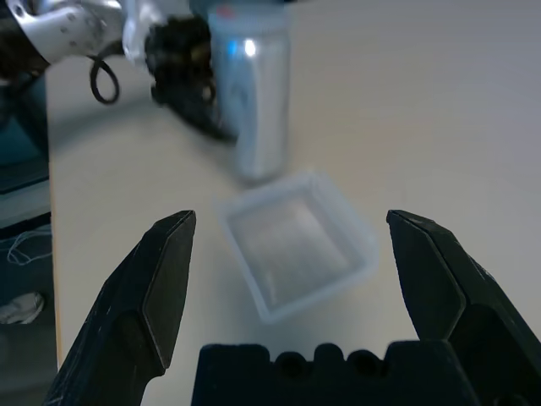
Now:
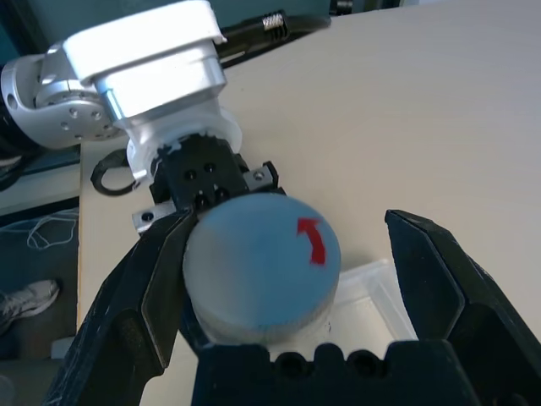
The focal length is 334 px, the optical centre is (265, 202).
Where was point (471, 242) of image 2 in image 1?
[404, 164]
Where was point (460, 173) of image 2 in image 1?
[395, 116]
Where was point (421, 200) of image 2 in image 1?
[362, 139]
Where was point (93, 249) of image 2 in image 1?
[72, 201]
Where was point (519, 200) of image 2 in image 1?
[444, 130]
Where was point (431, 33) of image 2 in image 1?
[370, 16]
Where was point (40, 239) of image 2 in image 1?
[21, 255]
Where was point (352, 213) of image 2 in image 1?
[302, 154]
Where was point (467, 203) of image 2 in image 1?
[401, 137]
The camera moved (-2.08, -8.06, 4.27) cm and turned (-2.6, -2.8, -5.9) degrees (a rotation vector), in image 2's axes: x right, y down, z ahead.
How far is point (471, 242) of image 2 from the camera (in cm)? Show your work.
In image 1: (404, 164)
Lens distortion: small
Corrected for the turn = (404, 164) rotated by (2.6, 2.8, 5.9) degrees = (428, 163)
Shift in y = 163 - 242 = -79 px
Pixels from centre = 163 - 202 = -39 px
Depth = (focal length * move down - pixels from centre * move ahead) / shift = (334 * (-8.06) - (-39) * 4.27) / (-79) = (-2692.04 - (-166.53)) / (-79) = -2525.51 / (-79) = 32.0 cm
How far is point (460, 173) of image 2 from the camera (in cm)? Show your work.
In image 1: (395, 116)
Lens distortion: small
Corrected for the turn = (395, 116) rotated by (2.6, 2.8, 5.9) degrees = (425, 113)
Shift in y = 113 - 173 = -60 px
Pixels from centre = 113 - 202 = -89 px
Depth = (focal length * move down - pixels from centre * move ahead) / shift = (334 * (-8.06) - (-89) * 4.27) / (-60) = (-2692.04 - (-380.03)) / (-60) = -2312.01 / (-60) = 38.5 cm
